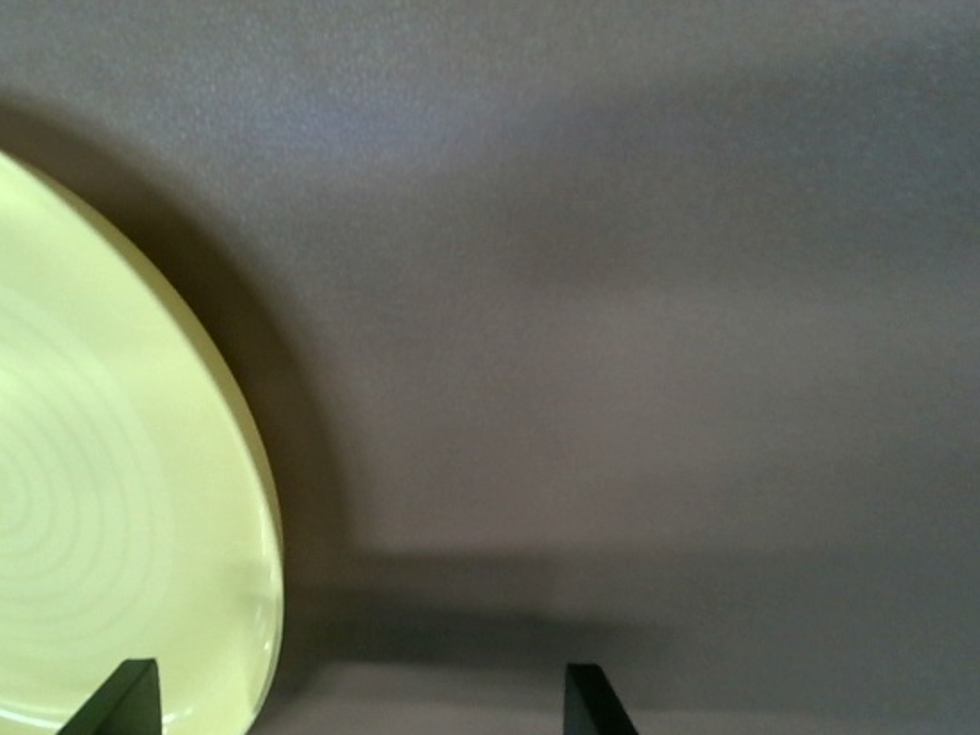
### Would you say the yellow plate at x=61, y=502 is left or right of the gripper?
left

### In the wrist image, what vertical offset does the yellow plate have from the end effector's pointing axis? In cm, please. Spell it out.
up: four centimetres

